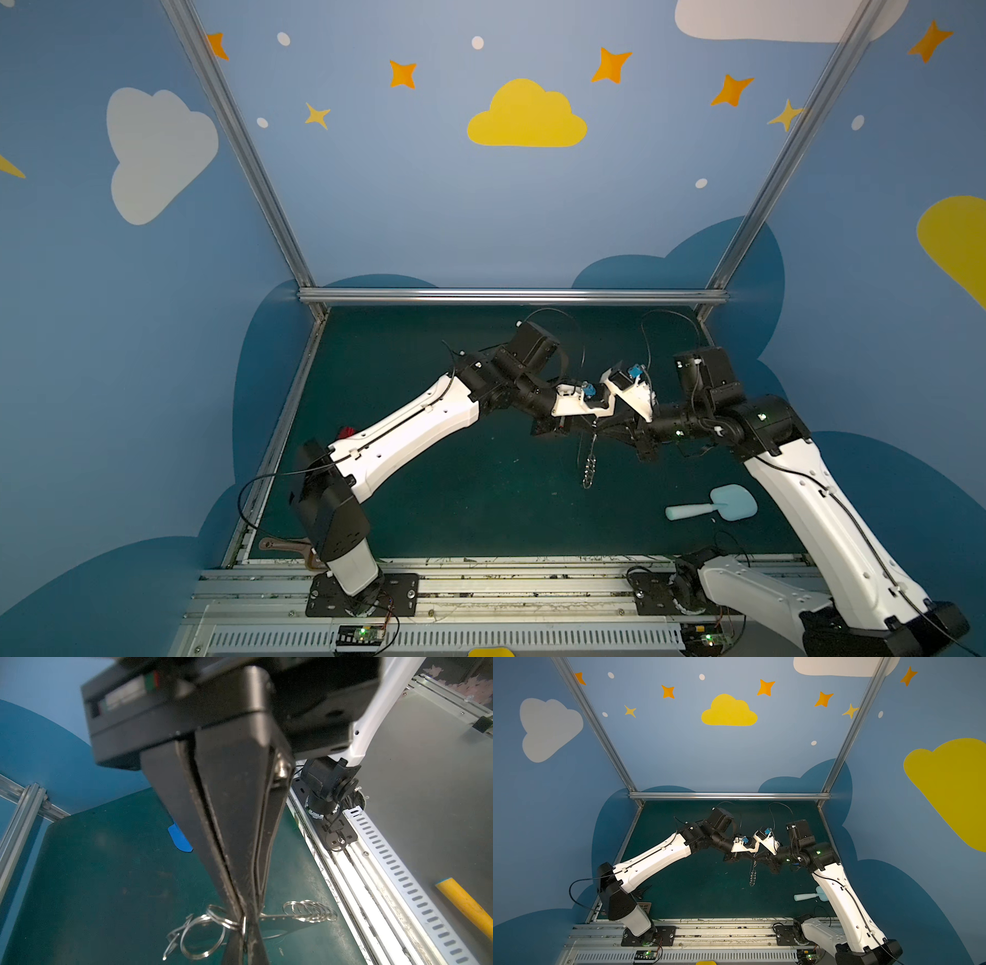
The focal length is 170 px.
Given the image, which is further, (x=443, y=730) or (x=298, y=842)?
(x=443, y=730)

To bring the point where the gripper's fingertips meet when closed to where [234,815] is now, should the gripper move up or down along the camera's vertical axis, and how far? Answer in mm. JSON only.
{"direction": "up", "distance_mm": 55}

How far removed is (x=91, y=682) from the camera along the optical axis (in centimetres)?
6.2

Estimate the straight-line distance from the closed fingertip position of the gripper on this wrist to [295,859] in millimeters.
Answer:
300

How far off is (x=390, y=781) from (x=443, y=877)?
0.223 m

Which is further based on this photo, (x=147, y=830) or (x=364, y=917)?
(x=147, y=830)

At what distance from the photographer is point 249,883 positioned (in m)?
0.073

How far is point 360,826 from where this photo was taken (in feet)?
1.263

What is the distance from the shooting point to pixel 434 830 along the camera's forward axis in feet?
1.181

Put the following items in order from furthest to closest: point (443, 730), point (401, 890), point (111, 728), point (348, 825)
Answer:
point (443, 730) → point (348, 825) → point (401, 890) → point (111, 728)

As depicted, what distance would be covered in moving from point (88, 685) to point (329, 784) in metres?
0.313

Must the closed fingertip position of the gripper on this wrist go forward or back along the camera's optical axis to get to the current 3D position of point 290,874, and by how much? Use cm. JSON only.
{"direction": "forward", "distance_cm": 26.6}

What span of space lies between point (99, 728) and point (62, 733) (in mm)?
540

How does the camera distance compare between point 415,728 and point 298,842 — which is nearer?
point 298,842

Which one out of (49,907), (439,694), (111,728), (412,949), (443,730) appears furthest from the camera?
(439,694)

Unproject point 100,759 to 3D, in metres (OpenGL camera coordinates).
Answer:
(-0.055, 0.025, -0.067)

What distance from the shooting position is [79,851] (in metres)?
0.470

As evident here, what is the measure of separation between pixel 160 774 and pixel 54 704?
536mm

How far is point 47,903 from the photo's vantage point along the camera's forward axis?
41.5 centimetres

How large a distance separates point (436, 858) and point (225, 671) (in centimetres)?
48.5

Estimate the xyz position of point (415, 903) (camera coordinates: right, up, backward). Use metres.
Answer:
(0.306, -0.122, -0.304)

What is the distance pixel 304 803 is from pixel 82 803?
68.0 cm

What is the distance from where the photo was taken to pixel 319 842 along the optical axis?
379 millimetres

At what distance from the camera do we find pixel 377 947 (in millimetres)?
286

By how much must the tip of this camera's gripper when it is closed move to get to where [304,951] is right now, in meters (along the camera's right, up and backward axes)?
(0.108, -0.145, -0.203)

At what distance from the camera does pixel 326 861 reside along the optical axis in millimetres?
360

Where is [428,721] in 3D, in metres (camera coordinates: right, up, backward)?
(0.538, 0.293, -0.503)
